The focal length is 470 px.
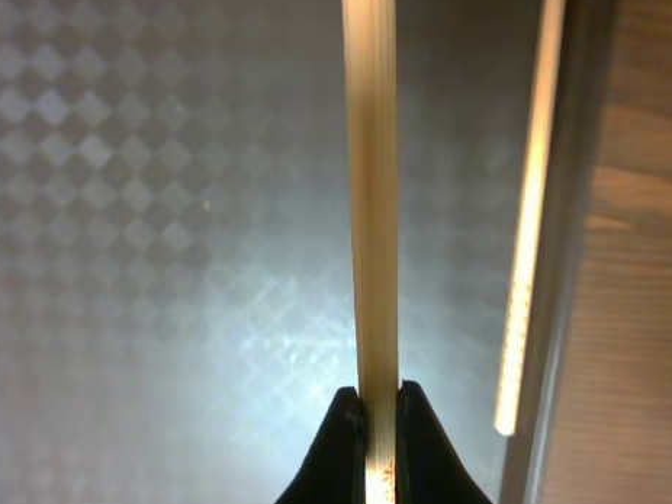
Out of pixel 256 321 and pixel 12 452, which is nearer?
pixel 256 321

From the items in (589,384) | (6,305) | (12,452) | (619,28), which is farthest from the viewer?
(12,452)

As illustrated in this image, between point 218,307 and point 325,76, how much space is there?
0.11 metres

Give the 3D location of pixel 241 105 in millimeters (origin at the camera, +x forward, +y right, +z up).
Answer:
(200, -39, 61)

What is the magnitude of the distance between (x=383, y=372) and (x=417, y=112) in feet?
0.43

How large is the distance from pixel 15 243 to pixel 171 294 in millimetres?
76

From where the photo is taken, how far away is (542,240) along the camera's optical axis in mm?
194

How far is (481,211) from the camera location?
19.6 centimetres

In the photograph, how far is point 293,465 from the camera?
237mm

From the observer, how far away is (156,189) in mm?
214

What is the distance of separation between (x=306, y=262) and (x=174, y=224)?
0.200 feet

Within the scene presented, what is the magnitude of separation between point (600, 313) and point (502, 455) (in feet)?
0.27

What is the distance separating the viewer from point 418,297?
20.8cm

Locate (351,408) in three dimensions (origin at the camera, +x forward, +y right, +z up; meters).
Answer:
(0.084, 0.003, -0.028)

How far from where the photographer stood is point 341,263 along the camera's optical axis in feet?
0.69

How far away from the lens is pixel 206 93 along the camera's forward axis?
0.20 metres

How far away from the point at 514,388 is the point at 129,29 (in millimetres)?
227

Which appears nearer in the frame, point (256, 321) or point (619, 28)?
point (619, 28)

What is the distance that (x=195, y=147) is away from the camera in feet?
0.68

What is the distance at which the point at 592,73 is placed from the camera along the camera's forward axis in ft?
0.58

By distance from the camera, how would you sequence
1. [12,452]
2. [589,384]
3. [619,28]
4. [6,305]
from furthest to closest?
[12,452]
[6,305]
[589,384]
[619,28]

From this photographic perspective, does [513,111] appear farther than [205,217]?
No

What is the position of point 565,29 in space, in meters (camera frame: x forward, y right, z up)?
(0.175, 0.090, 0.087)
